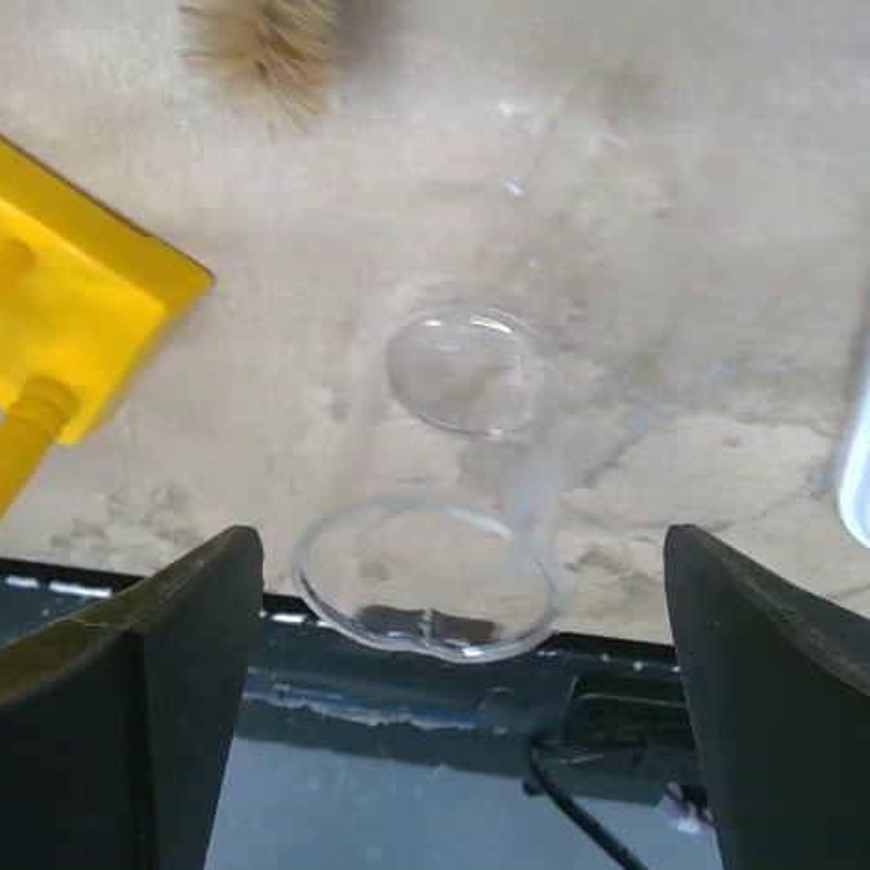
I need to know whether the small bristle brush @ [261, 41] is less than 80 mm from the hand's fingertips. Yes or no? No.
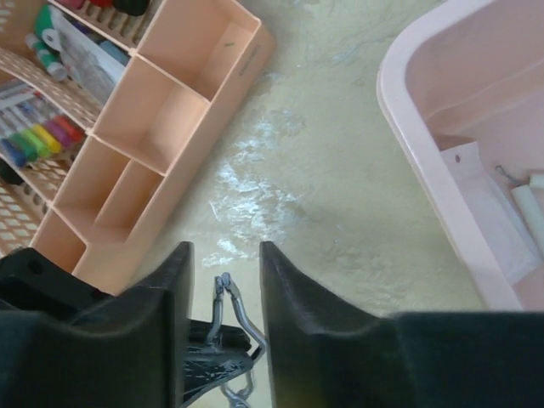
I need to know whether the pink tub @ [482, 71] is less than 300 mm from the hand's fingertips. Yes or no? Yes.
